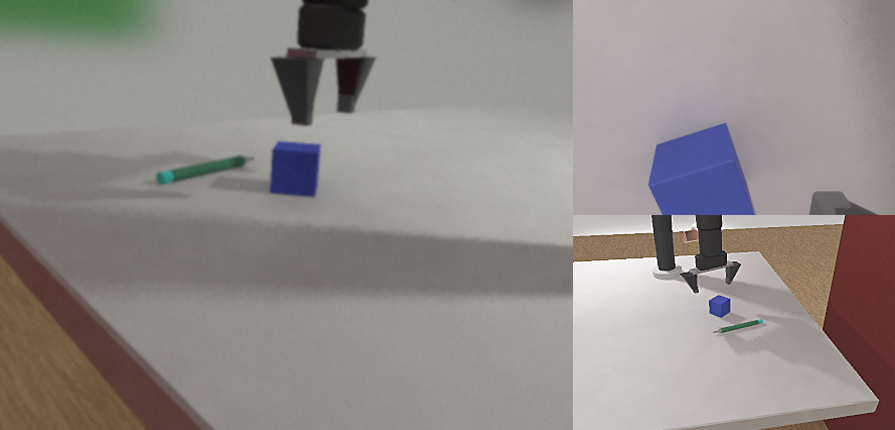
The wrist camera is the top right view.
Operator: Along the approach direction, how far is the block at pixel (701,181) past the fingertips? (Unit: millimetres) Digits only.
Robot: 24
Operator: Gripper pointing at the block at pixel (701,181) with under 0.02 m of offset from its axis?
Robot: Yes
